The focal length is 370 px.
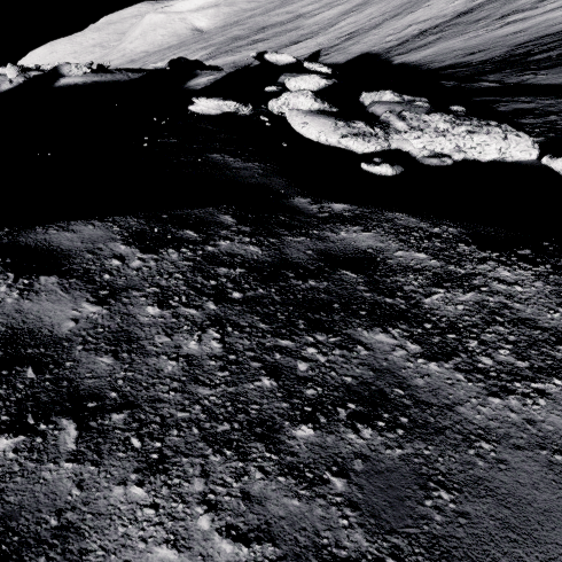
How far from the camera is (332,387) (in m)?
2.01

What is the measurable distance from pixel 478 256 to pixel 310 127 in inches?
140

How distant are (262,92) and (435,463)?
1203 cm

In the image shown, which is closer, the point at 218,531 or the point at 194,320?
the point at 218,531

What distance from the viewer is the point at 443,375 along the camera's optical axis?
7.06 ft

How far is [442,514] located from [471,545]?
0.14m

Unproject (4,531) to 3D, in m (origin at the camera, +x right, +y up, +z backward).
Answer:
(-1.09, -0.98, -1.32)

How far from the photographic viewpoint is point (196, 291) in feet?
8.51

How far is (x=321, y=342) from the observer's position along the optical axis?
7.51 ft

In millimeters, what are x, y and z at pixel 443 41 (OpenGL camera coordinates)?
(10533, 15459, -25906)

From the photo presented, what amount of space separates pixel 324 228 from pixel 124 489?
2.65 m

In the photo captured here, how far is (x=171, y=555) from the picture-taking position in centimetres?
130

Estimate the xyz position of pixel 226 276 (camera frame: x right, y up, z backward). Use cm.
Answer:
(-41, 2, -276)

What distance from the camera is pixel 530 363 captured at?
2256mm

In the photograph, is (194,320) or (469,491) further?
(194,320)

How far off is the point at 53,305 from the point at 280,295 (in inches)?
59.7

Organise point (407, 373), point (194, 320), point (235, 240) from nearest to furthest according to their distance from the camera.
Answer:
point (407, 373)
point (194, 320)
point (235, 240)

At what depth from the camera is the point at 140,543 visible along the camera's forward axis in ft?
4.35

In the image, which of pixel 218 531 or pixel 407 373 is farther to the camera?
pixel 407 373

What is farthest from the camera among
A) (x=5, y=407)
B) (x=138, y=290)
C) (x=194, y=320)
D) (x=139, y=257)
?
(x=139, y=257)

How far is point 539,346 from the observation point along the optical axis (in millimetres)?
2359

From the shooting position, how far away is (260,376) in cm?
203

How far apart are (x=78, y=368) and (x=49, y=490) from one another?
670 millimetres
